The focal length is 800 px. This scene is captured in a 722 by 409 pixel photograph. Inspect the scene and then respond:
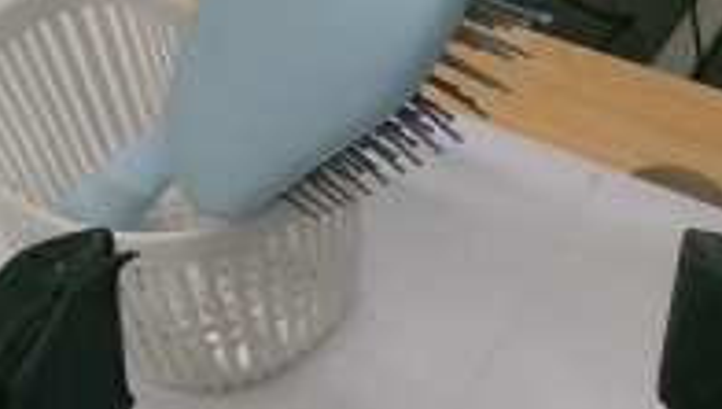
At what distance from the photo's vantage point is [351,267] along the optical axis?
10.66 inches

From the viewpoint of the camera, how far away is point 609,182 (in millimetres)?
335

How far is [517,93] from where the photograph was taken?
401 mm

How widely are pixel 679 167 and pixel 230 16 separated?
0.251 meters

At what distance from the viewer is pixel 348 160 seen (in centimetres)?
17.5

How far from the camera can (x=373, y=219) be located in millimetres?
323

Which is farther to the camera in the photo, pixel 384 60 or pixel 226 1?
pixel 226 1

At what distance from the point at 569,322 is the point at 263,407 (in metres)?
0.113

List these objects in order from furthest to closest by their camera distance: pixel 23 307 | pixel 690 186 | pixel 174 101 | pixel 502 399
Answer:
pixel 690 186
pixel 502 399
pixel 174 101
pixel 23 307

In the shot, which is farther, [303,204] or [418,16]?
[303,204]

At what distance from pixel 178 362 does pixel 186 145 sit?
82 millimetres

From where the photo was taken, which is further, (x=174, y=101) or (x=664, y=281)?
(x=664, y=281)

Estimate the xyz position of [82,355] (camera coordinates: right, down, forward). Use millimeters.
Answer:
(-30, 16, 83)

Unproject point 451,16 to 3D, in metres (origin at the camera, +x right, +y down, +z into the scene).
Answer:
(0.015, -0.032, 0.139)

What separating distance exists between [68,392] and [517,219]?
0.259 m

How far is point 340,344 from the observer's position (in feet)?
0.931

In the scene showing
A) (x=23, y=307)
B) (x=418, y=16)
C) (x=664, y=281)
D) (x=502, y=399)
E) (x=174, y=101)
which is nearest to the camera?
(x=23, y=307)

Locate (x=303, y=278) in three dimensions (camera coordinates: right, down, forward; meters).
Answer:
(-0.017, 0.023, 0.241)

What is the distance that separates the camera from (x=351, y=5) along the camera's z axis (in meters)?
0.149

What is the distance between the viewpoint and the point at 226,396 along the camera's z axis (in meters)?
0.270

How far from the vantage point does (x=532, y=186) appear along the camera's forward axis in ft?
1.095

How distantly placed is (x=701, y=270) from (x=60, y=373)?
7.2 centimetres

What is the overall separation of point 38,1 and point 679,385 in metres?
0.251
